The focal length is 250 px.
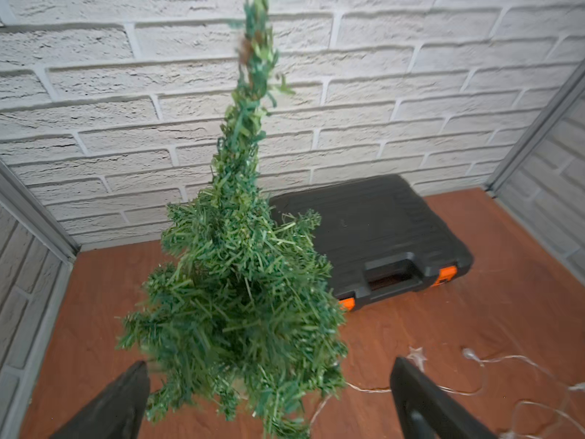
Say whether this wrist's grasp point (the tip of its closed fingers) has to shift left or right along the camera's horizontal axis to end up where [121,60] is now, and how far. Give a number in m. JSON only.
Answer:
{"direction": "left", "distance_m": 0.250}

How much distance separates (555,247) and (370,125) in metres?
0.583

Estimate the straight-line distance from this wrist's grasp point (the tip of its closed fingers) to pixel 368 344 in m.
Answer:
0.428

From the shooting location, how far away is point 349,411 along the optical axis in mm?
394

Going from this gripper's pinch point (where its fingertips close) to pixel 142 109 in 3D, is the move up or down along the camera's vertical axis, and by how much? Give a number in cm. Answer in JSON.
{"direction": "up", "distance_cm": 23.1}

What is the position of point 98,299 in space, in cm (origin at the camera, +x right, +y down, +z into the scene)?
(-40.8, 15.6, 48.1)

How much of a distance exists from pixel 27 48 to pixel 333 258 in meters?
0.555

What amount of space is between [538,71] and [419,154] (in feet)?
0.815

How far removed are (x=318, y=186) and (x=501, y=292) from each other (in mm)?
442

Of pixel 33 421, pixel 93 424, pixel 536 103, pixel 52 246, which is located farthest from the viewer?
pixel 536 103

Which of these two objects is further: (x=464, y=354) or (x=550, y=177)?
(x=550, y=177)

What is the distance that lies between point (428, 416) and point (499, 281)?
63.9 cm

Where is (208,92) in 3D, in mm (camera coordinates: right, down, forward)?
(-147, -206, 423)

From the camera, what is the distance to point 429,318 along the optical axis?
503mm

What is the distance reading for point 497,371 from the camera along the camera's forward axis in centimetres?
45.3

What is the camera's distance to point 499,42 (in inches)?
19.61

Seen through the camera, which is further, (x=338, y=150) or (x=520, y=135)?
(x=520, y=135)

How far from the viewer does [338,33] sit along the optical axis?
0.417 m

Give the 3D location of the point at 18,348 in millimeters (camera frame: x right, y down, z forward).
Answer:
(-449, 197, 360)

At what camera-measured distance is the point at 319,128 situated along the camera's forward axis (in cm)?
53.6

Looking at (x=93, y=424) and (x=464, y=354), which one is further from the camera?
(x=464, y=354)

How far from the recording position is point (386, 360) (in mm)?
447

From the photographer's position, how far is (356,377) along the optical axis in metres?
0.426

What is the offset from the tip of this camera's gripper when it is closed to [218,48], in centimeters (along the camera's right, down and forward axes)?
(-11.0, -30.3, 29.1)

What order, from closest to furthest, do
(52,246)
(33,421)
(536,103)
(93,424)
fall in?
(93,424) → (33,421) → (52,246) → (536,103)

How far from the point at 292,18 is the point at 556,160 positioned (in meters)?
0.733

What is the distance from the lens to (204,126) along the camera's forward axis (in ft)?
1.523
